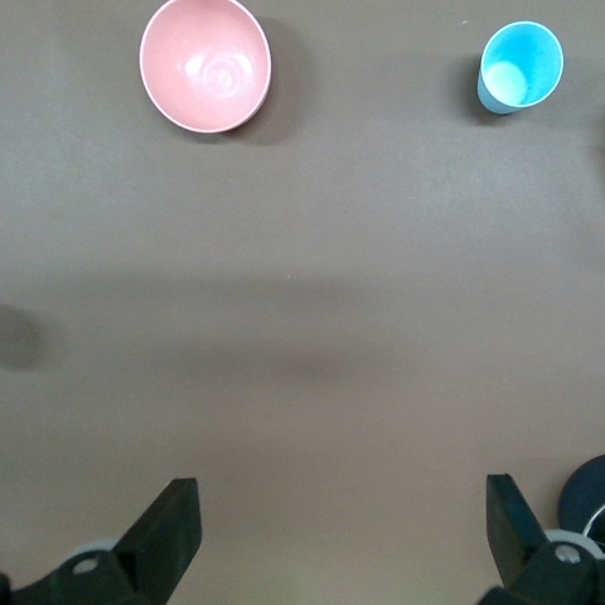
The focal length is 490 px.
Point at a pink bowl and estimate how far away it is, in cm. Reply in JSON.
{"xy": [204, 53], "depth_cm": 52.0}
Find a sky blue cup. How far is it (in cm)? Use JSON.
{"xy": [523, 59], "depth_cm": 50.5}
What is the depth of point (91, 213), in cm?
56.9
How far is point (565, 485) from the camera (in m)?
0.61
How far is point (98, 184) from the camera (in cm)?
56.3
